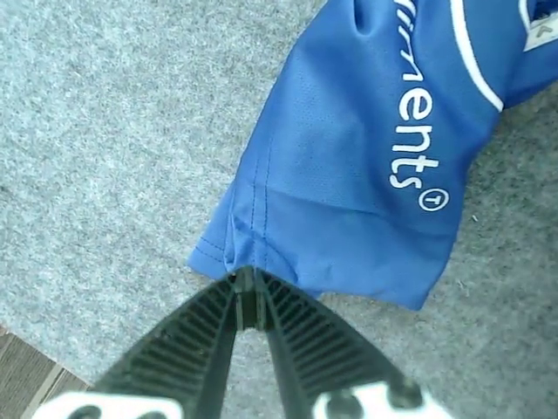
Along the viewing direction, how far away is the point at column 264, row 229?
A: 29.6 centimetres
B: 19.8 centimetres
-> B
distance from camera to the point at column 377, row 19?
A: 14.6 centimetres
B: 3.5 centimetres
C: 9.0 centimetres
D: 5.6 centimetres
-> A
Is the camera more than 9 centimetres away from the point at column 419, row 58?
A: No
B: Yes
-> B
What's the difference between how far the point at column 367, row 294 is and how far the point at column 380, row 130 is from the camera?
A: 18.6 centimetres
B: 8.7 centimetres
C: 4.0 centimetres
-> C
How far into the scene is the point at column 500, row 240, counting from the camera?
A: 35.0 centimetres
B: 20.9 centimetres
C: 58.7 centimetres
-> B
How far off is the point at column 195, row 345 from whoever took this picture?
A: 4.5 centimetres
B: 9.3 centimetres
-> B
